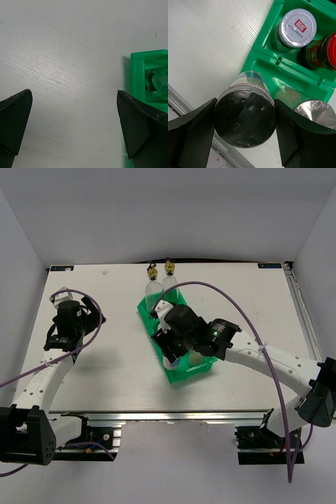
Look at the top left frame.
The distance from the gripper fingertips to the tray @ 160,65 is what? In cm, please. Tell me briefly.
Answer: Around 32.6 cm to the tray @ 160,65.
